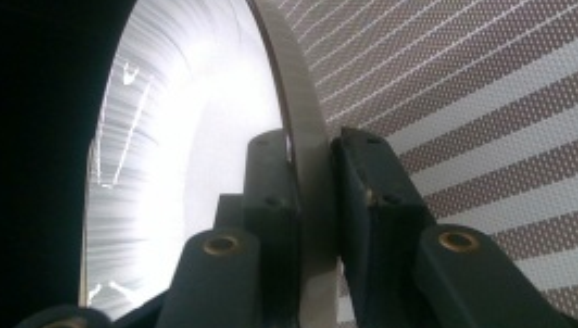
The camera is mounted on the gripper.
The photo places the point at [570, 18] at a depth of 17.2 cm.
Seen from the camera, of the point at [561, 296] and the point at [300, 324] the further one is the point at [561, 296].
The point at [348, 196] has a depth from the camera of 8.6 cm.
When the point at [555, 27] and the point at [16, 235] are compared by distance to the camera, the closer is the point at [555, 27].
